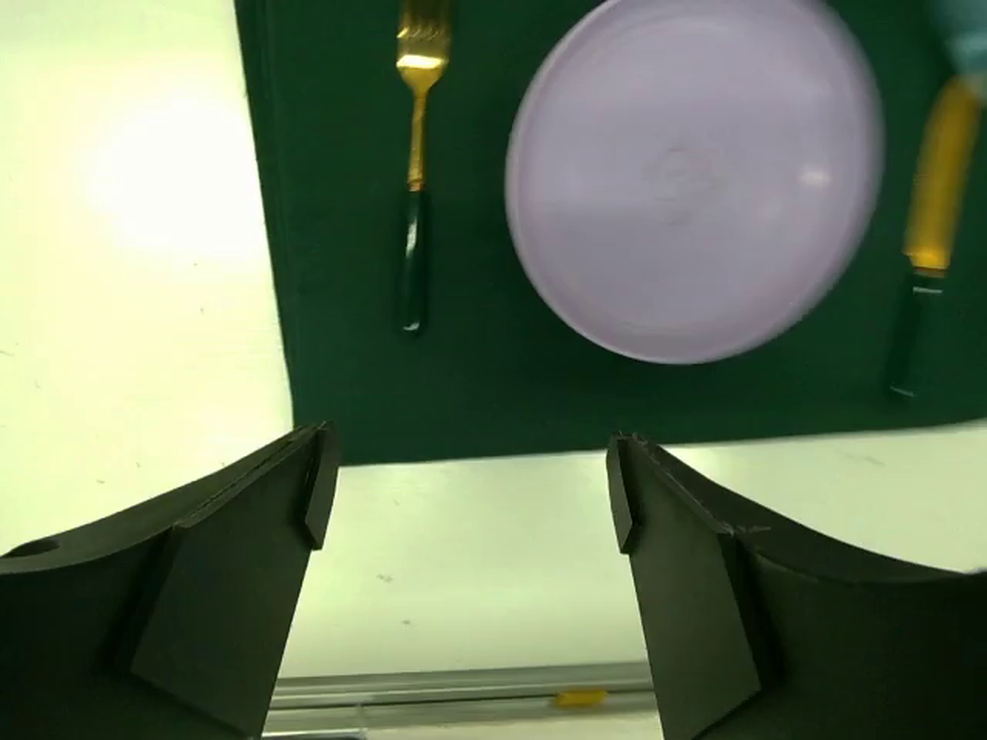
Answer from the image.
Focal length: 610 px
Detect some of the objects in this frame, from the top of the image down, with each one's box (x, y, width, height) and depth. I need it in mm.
light purple plate: [506, 0, 376, 364], 334 mm
dark green placemat: [237, 0, 750, 464], 360 mm
gold fork: [396, 0, 54, 333], 298 mm
gold knife: [885, 76, 96, 322], 341 mm

